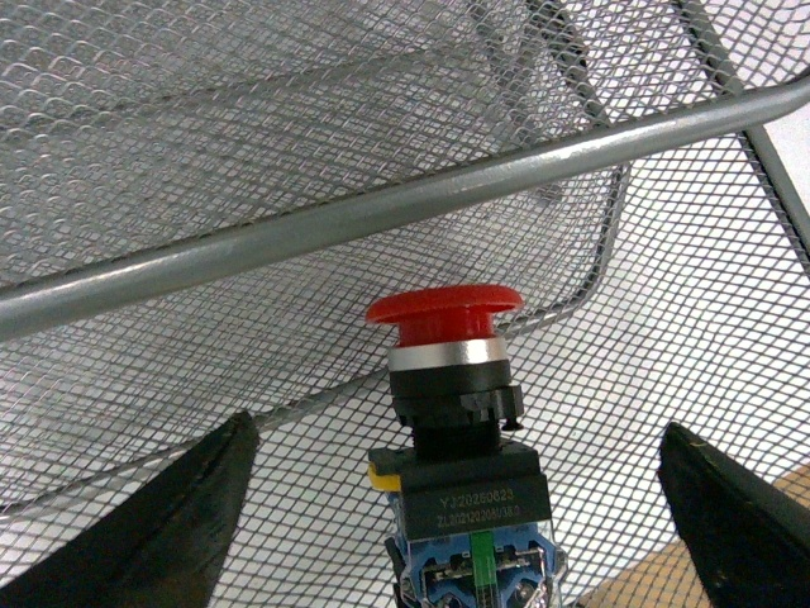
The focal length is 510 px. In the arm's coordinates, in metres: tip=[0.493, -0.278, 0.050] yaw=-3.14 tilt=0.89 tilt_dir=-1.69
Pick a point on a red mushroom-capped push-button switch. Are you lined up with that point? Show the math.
Red mushroom-capped push-button switch: at (456, 381)
Where the gripper would land if it went straight down: (434, 426)
Error right in the image ≈ 0.005 m
Error up in the image ≈ 0.009 m
Image right, in the arm's axes = (cos(yaw), sin(yaw)) = (cos(-3.14), sin(-3.14)) = (-1.000, -0.002)
Image up, in the arm's axes = (-sin(yaw), cos(yaw)) = (0.002, -1.000)
Move = error right × image right + error up × image up = 0.005 × (-1.000, -0.002) + 0.009 × (0.002, -1.000) = (-0.005, -0.009) m
New position = tip + move = (0.493, -0.278) + (-0.005, -0.009) = (0.488, -0.287) m
Length of the move = √((-0.005)² + (-0.009)²) = 0.010 m
Lined up (within 0.02 m)? 0.010 < 0.02, so yes
